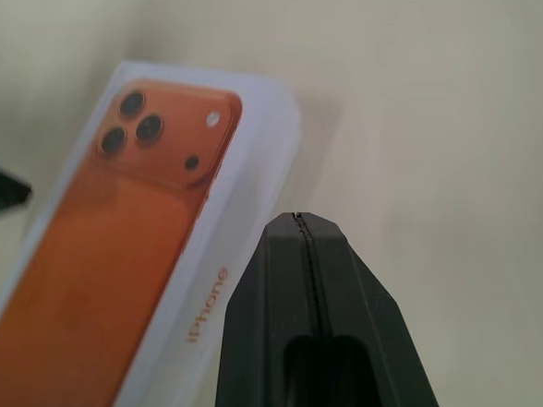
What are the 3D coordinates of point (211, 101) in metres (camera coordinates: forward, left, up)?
(0.133, 0.022, 0.038)

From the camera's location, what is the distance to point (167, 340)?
0.375 ft

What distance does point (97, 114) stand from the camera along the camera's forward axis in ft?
0.502

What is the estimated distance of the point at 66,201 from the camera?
14.6cm

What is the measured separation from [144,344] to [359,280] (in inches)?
3.16

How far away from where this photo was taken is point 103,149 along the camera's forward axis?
0.147 metres

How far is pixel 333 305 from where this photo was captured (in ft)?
0.199

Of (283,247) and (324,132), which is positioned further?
(324,132)

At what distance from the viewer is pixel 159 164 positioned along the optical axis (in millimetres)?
133

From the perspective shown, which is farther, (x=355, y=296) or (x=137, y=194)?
(x=137, y=194)

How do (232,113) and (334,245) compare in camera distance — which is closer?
(334,245)

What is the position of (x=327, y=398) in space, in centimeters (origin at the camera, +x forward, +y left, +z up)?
(6.1, -0.9, -3.3)

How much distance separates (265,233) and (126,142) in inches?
3.57

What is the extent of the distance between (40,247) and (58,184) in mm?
27

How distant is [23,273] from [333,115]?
0.141 m

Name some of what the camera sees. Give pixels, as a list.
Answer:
- lid (113, 252)

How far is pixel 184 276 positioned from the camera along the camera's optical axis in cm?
11.7

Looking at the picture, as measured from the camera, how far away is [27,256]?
14.7 centimetres
